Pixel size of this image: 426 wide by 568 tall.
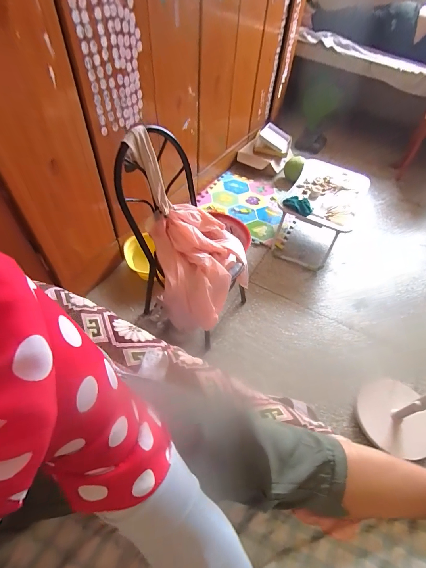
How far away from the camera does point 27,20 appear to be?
795mm

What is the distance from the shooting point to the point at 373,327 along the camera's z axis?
1218 millimetres

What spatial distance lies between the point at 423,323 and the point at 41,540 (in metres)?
1.529

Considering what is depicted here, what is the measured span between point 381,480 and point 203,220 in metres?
0.880

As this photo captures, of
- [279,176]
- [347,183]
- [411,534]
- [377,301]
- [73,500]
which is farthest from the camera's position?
[279,176]

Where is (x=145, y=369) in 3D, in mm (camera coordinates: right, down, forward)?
(-132, 179, 558)

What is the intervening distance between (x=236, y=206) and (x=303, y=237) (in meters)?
0.426

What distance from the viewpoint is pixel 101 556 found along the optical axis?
13.89 inches

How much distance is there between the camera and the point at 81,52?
0.928 meters

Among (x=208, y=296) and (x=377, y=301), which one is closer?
(x=208, y=296)

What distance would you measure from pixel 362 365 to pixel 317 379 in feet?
0.667

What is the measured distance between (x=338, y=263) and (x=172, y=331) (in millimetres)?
959

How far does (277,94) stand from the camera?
2195mm

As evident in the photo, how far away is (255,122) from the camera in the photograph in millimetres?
2211

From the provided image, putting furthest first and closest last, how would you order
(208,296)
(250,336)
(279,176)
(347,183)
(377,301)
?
(279,176), (347,183), (377,301), (250,336), (208,296)

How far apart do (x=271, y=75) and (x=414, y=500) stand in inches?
93.88

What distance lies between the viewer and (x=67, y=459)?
0.175 metres

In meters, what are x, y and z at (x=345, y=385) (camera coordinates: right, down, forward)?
(0.499, 0.389, 0.980)

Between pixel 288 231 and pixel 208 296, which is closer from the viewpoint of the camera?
pixel 208 296

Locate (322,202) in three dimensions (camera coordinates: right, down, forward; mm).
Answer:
(573, -392, 1517)

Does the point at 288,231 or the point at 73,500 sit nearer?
the point at 73,500

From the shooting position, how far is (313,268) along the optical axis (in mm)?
1487

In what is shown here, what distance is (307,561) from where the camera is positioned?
346mm
